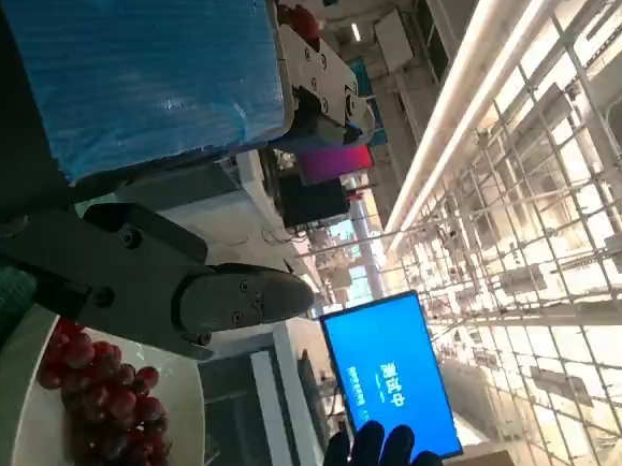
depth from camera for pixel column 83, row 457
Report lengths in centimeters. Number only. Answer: 28
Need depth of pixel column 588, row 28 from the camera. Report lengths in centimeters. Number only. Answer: 292
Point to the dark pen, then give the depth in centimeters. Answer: No dark pen visible
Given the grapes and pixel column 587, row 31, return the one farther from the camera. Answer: pixel column 587, row 31
